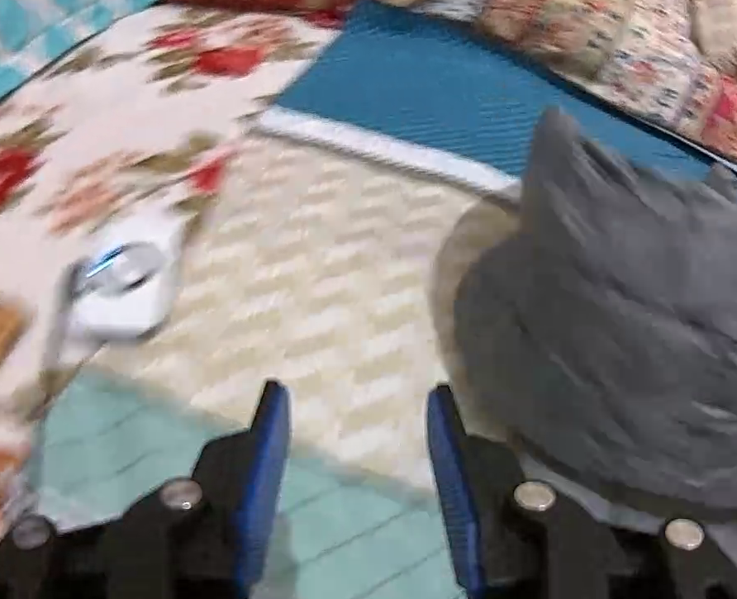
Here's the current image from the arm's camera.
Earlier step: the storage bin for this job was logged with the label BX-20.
Compare the spot at pixel 347,520 with the spot at pixel 168,211: which one is closer to the camera? Format: JSON
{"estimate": "spot at pixel 347,520"}
In this image, which is closer: the spot at pixel 340,36 or the spot at pixel 97,161? Format: JSON
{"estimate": "spot at pixel 97,161"}
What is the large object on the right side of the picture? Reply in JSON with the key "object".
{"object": "dark grey fabric item"}
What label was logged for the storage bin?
The storage bin was logged with the label BX-20.
which is deeper the spot at pixel 134,421 or the spot at pixel 235,542
Format: JSON
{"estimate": "spot at pixel 134,421"}
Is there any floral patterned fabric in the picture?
Yes, there is pale fabric with red flowers on the left.
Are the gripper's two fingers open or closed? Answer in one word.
Open
Which is the closer of the two, the blue mat at 431,89 or the spot at pixel 139,529? Format: JSON
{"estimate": "spot at pixel 139,529"}
